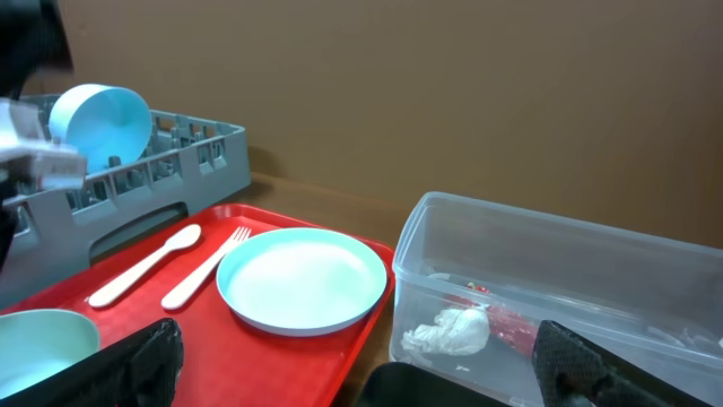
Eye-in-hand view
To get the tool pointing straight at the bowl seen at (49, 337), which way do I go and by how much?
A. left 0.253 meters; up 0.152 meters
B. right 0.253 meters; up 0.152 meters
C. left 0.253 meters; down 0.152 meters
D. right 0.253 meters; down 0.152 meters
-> C
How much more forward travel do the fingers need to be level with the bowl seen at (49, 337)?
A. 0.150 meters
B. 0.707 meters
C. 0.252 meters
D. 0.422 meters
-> A
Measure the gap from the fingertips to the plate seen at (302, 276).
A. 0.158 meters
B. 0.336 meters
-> B
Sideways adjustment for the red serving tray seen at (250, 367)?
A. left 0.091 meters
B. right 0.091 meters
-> A
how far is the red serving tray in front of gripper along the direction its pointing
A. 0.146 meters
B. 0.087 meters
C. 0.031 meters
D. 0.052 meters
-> A
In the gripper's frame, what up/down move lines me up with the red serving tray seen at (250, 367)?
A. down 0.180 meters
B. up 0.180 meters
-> A
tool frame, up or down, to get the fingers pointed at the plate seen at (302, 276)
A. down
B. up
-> A
